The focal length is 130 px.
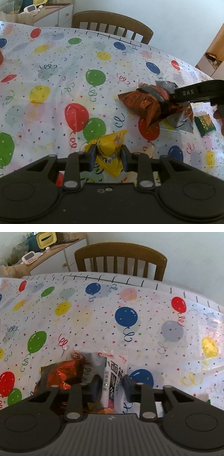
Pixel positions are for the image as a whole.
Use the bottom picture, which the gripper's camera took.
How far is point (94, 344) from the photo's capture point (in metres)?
0.212

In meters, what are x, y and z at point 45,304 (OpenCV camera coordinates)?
(-0.167, -0.102, 0.284)

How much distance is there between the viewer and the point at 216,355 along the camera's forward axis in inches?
7.31

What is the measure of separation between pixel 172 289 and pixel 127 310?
0.153 metres

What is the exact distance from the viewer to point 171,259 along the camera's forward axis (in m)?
0.697

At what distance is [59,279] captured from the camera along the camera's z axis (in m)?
0.339

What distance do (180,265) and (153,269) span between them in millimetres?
407

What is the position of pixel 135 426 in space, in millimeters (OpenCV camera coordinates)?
(10, 37, 48)

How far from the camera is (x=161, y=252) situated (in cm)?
68.2

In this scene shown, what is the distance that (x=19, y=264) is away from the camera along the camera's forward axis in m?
0.476

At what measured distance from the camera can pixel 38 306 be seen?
0.284 m

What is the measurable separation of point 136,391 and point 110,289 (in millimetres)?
261

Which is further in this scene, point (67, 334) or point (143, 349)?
point (67, 334)

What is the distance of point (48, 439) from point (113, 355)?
0.352 feet

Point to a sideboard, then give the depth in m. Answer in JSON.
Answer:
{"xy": [44, 258], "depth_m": 0.473}

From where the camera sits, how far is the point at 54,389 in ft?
0.266

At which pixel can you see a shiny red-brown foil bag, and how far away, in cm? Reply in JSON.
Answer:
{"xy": [64, 375], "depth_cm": 13.4}

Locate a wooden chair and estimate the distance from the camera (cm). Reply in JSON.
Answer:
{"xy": [121, 250], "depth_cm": 48.7}

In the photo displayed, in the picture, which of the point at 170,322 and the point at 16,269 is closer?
the point at 170,322

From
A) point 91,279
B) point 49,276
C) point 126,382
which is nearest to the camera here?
point 126,382
